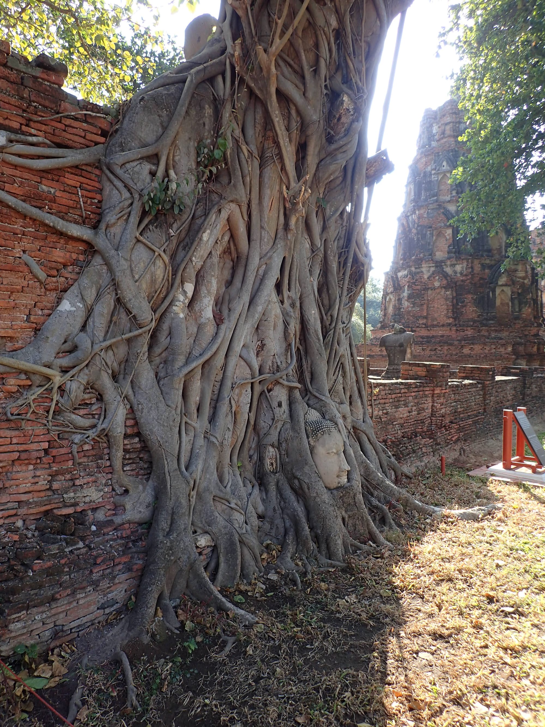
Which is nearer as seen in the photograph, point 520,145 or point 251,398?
point 251,398

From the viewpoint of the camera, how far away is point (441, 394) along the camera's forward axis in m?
7.69

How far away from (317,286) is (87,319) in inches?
99.4

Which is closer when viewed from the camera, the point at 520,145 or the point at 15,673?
the point at 15,673

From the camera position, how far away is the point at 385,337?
498 inches

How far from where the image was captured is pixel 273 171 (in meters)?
4.23

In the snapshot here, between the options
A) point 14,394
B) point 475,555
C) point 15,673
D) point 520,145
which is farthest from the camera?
point 520,145

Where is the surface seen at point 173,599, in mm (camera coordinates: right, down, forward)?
(-648, 1541, 3008)

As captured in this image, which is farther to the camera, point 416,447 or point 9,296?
point 416,447

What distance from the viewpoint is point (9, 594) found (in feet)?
8.11

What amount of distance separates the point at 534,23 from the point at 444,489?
32.2 feet

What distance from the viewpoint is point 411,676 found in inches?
96.2

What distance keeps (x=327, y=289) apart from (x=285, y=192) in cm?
117

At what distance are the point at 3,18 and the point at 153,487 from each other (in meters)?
6.08

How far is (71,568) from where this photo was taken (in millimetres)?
2734

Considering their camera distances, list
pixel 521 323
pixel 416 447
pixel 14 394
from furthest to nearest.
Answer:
pixel 521 323 → pixel 416 447 → pixel 14 394

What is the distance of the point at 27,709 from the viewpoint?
2195 millimetres

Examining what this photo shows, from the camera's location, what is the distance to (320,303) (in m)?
4.89

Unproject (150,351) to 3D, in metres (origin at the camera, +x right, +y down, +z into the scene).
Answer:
(-0.91, -0.09, 3.45)

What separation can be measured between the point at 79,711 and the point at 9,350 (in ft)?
6.47

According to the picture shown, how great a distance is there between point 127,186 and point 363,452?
3481mm

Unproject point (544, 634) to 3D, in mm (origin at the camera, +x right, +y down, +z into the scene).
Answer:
(1611, 1606, 2727)

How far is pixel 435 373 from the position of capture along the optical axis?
7.76m
